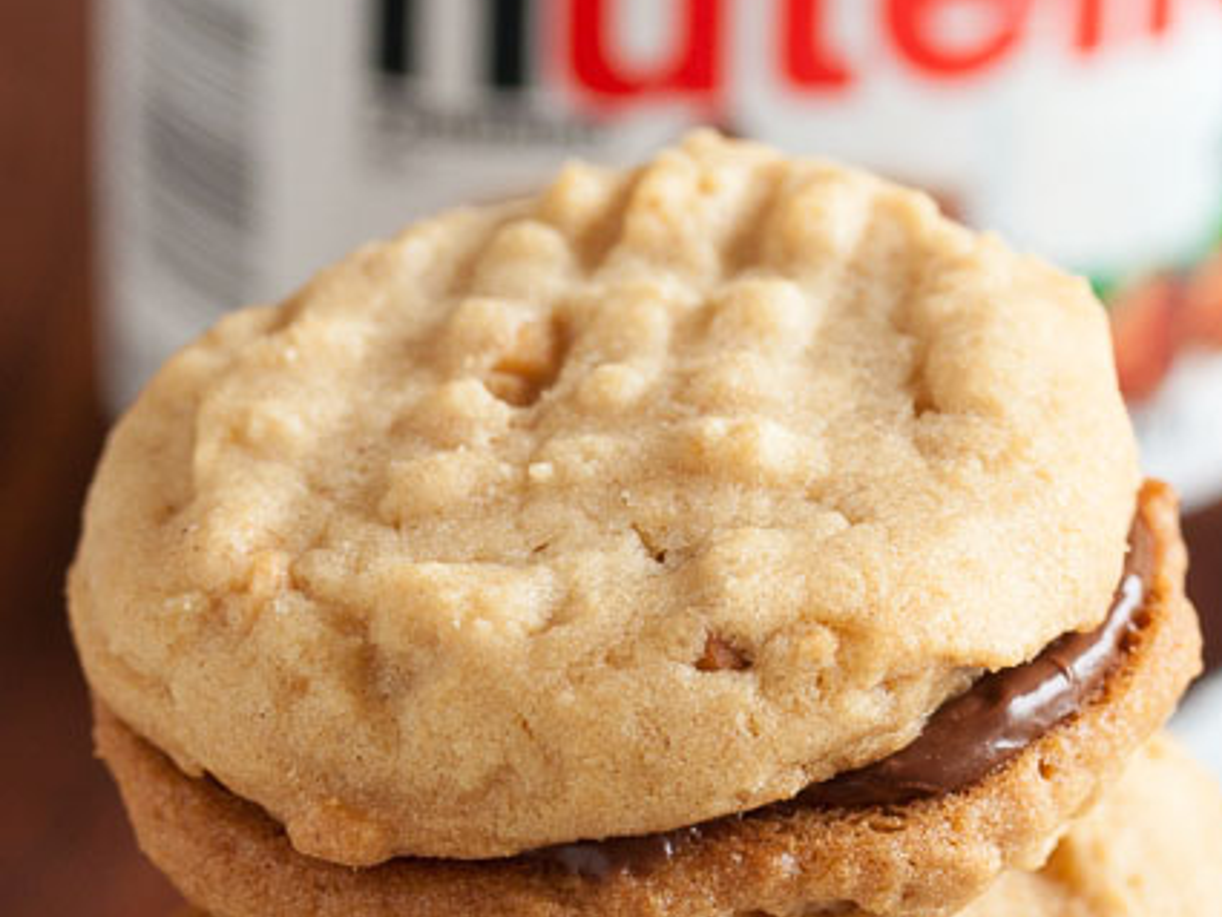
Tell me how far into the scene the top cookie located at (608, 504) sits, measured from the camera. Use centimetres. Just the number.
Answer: 28.9
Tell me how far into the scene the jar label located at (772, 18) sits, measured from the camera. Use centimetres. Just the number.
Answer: 42.9
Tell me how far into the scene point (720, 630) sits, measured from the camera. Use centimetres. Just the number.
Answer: 28.2
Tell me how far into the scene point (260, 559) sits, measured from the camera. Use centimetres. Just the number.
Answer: 28.9
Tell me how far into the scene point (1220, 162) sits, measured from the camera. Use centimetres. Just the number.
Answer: 45.6
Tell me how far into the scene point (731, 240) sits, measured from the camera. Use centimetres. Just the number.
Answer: 31.0
